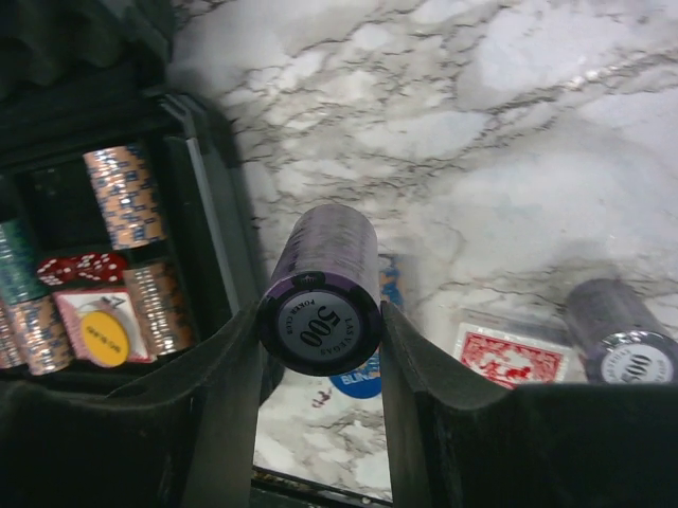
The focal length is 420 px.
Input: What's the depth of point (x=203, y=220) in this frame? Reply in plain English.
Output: Maybe 26.2 cm.
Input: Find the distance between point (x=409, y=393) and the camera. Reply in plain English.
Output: 8.3 cm, roughly.
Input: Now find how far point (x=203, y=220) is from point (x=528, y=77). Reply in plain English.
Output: Somewhere around 20.4 cm.
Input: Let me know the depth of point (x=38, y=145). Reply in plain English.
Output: Approximately 29.3 cm.
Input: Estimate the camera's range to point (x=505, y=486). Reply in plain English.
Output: About 4.7 cm.
